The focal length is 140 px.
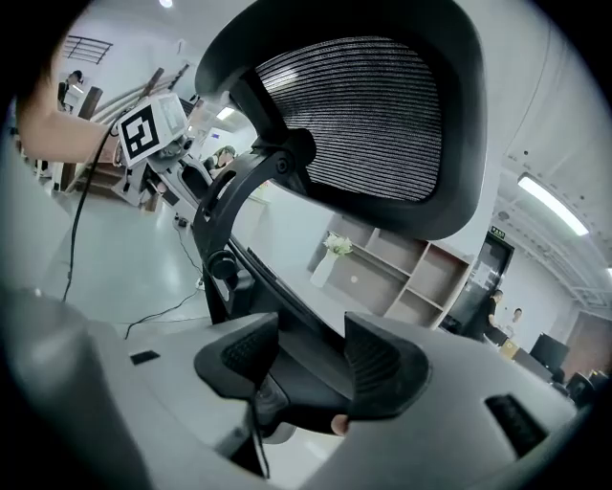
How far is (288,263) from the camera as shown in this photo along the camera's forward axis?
1.365 m

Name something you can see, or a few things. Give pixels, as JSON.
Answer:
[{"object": "backrest", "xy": [374, 125]}]

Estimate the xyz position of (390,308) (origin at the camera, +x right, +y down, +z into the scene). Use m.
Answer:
(0.505, 0.397, 0.780)

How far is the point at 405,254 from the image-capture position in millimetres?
765

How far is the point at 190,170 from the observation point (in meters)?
0.189

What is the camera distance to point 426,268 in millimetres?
696

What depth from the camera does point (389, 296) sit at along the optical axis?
80.9cm

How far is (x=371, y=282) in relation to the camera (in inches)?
35.41

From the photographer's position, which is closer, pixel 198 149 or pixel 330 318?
pixel 330 318

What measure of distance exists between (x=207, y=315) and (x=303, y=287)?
64.2 cm

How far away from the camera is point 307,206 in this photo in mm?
1330

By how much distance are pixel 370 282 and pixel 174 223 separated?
2.400 m

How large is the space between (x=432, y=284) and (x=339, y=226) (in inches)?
27.81

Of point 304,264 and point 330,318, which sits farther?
point 304,264

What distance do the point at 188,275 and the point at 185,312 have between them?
1.304 feet

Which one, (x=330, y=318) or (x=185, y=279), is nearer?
(x=330, y=318)

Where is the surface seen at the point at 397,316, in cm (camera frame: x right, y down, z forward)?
(55.5, 45.2, 76.9)

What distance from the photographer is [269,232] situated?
159.9 cm
